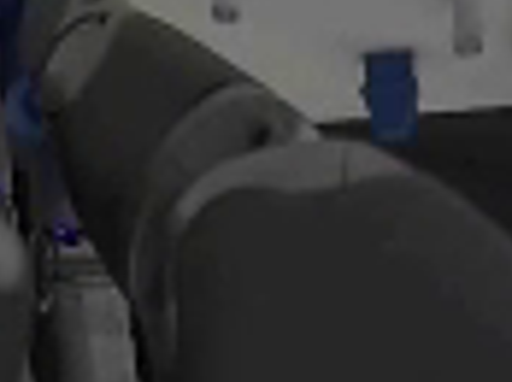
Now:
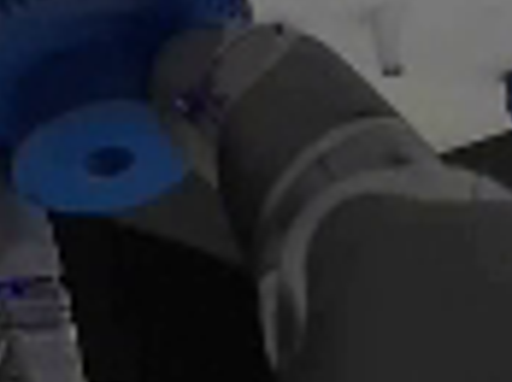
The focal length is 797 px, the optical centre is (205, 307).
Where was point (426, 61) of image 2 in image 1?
[270, 13]
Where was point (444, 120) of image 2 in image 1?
[295, 88]
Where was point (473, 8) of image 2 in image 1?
out of view
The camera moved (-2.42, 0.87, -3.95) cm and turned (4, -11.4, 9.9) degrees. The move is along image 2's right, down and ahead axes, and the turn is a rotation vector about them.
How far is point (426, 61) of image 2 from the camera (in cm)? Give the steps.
Same point in image 1: (270, 13)
Lens distortion: too large to triangulate
Estimated depth ≈ 28.4 cm
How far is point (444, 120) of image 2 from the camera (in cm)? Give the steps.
Same point in image 1: (295, 88)
Lens distortion: too large to triangulate
Estimated depth ≈ 33.7 cm
